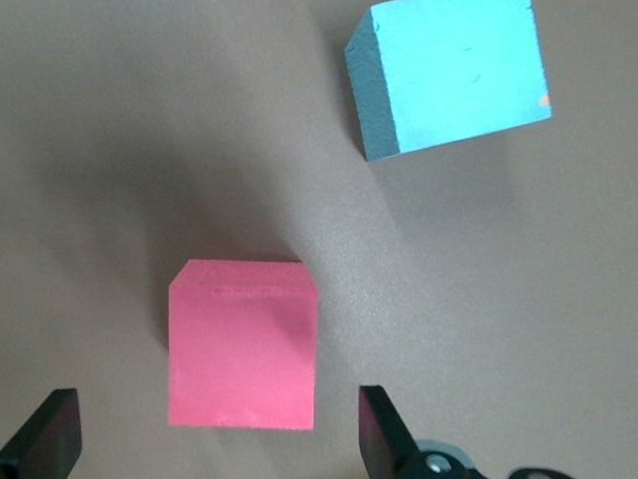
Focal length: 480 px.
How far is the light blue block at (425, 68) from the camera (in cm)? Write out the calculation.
Physical span ≈ 7.8 cm
Edge pixels: (351, 86), (537, 43)
Apparent span = √((537 − 351)² + (86 − 43)²) = 191 px
Depth = focal length × physical span ÷ apparent span = 480 × 7.8 ÷ 191 = 19.6 cm
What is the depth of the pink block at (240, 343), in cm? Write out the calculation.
Physical span ≈ 5.8 cm
Edge pixels: (169, 342), (314, 346)
Apparent span = √((314 − 169)² + (346 − 342)²) = 145 px
Depth = focal length × physical span ÷ apparent span = 480 × 5.8 ÷ 145 = 19.2 cm
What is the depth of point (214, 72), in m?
0.239
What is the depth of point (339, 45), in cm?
23.8
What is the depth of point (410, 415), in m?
0.250
